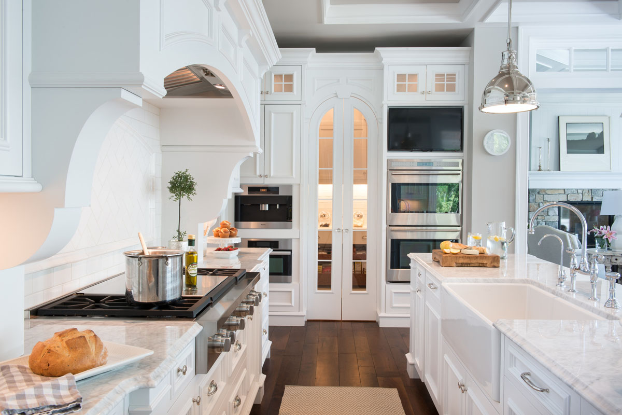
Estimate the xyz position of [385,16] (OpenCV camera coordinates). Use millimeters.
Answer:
(704, -1802, 3959)

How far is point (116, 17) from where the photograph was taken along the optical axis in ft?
3.71

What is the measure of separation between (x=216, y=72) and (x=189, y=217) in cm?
111

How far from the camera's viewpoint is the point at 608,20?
3844 millimetres

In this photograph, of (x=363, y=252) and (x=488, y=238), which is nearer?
(x=488, y=238)

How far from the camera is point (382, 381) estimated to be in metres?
3.04

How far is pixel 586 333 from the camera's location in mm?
1331

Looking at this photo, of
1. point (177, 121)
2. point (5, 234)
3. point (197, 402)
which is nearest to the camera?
point (5, 234)

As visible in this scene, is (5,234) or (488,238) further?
(488,238)

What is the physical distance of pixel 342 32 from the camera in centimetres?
425

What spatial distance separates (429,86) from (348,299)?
7.68 feet

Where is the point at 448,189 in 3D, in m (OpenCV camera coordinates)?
(1.38, -0.18, 4.23)

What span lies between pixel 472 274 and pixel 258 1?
1945mm

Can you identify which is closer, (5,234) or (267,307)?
(5,234)

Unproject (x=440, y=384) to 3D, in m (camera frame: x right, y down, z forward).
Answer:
(0.73, 1.00, 2.38)

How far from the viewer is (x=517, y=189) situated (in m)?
4.03

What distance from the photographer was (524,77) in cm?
240

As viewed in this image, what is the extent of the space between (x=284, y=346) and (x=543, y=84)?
348cm

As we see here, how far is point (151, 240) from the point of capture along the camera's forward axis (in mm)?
2596

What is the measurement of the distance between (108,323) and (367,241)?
10.7 ft

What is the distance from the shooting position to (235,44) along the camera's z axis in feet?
7.46

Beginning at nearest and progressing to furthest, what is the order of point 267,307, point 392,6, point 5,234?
1. point 5,234
2. point 267,307
3. point 392,6

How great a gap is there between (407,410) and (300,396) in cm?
70
